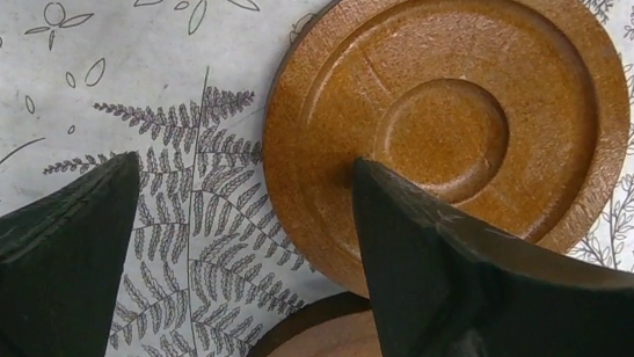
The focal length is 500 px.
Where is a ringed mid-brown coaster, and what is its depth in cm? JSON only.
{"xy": [452, 75], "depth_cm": 14.8}
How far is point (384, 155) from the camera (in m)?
0.154
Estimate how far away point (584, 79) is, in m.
0.146
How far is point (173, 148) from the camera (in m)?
0.159
